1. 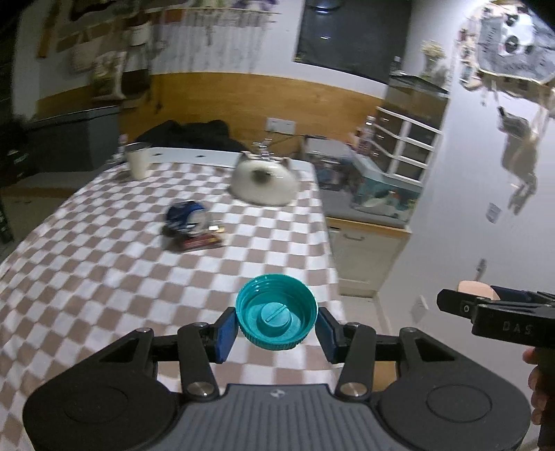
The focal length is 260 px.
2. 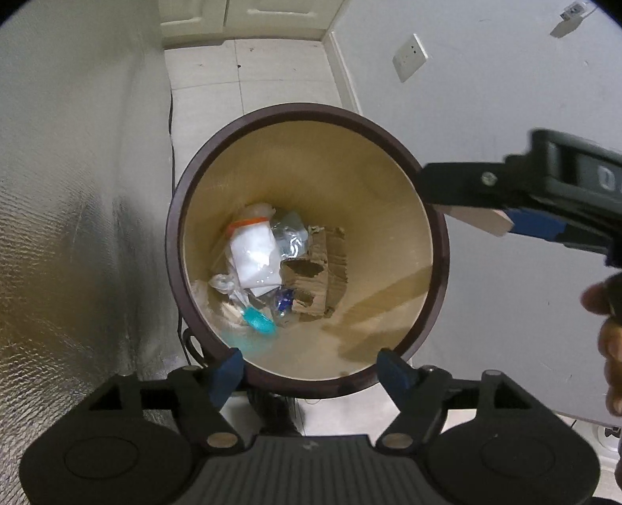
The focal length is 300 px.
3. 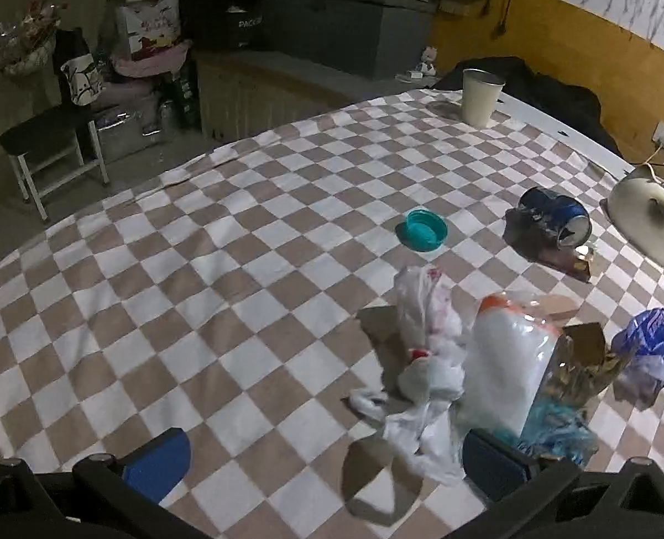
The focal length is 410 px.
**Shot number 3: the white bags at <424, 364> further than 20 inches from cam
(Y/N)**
N.

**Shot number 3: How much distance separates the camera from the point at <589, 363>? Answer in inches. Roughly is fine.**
12 inches.

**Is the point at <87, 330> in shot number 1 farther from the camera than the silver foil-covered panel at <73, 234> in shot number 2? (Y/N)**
Y.

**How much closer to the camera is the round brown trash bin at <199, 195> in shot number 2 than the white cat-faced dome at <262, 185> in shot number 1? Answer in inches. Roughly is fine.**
15 inches.

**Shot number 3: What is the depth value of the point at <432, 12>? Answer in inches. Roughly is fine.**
59 inches.

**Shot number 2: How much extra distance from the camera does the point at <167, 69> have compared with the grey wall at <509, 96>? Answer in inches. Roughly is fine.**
14 inches.

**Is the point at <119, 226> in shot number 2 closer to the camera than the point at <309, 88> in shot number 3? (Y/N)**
Y.

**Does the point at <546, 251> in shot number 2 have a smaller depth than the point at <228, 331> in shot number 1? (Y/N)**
N.

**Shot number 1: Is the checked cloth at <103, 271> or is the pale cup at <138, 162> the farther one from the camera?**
The pale cup.

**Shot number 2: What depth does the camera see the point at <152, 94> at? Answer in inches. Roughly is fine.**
19 inches.

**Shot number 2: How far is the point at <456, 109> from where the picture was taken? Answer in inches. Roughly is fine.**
19 inches.

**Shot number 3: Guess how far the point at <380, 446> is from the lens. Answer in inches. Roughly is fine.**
11 inches.

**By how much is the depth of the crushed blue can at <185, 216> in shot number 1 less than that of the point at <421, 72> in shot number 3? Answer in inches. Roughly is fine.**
47 inches.

